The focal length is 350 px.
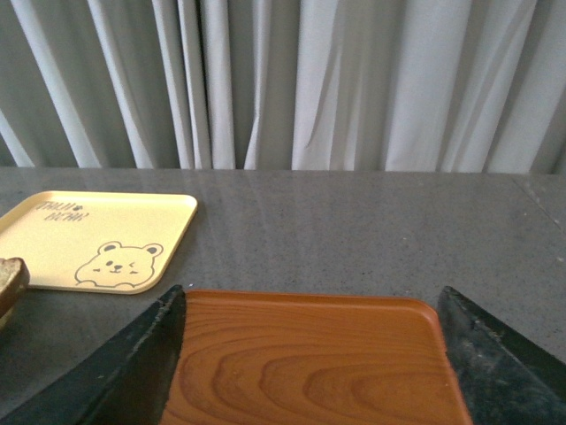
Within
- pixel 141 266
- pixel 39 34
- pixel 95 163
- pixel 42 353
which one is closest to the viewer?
pixel 42 353

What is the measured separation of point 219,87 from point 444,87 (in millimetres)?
376

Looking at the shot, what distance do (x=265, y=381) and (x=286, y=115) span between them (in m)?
0.476

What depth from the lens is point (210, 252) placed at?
0.493 meters

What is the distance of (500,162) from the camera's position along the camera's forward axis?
668 mm

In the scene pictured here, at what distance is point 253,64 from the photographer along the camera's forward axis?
0.607 metres

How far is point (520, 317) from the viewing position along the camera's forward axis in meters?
0.391

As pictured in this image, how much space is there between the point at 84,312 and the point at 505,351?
44.4cm

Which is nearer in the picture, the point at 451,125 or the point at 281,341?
the point at 281,341

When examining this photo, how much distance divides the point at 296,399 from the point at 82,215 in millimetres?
464

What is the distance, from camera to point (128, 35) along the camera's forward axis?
0.600 meters

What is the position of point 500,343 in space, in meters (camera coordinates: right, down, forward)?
(0.046, 0.027, 0.074)

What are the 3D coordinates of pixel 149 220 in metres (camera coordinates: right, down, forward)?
(-0.214, 0.006, 0.561)

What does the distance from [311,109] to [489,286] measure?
0.386 m

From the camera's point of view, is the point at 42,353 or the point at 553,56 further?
the point at 553,56

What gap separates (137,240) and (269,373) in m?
0.294

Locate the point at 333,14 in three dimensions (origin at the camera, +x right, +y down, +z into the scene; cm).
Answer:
(7.5, -30.0, 51.8)

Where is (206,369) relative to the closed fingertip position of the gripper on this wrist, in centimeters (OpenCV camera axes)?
(-8.2, 12.6, 23.9)

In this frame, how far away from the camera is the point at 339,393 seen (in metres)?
0.318

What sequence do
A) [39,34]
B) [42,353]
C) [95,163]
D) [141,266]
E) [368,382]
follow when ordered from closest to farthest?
[368,382] → [42,353] → [141,266] → [39,34] → [95,163]

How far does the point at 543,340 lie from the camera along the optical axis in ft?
1.197

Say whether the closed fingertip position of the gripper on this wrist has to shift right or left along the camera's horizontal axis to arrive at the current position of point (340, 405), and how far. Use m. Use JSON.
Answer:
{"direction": "right", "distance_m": 0.042}

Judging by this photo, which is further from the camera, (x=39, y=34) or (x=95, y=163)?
(x=95, y=163)

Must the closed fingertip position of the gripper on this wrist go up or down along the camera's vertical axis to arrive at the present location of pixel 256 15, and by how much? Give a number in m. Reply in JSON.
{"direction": "up", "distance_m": 0.340}

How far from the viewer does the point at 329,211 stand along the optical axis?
0.581 metres

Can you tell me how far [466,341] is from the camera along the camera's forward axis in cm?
8.4

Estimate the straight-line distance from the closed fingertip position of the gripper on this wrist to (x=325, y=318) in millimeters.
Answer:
307
